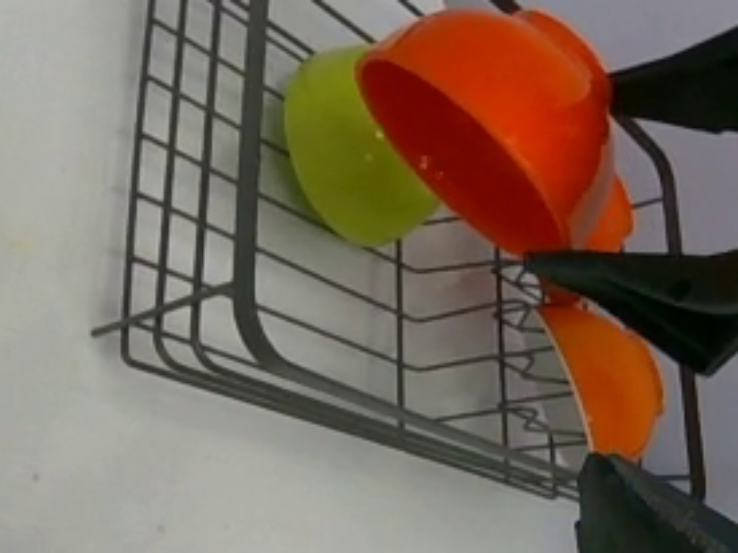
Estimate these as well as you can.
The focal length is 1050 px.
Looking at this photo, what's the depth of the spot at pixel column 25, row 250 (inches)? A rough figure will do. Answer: 17
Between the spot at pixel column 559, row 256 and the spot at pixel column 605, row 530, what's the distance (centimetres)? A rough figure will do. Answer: 26
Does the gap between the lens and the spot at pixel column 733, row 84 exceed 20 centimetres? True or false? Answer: true
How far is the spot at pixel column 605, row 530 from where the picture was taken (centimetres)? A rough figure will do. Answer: 13
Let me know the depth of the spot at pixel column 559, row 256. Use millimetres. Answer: 389
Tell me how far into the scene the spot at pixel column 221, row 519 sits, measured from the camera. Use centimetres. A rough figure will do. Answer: 48
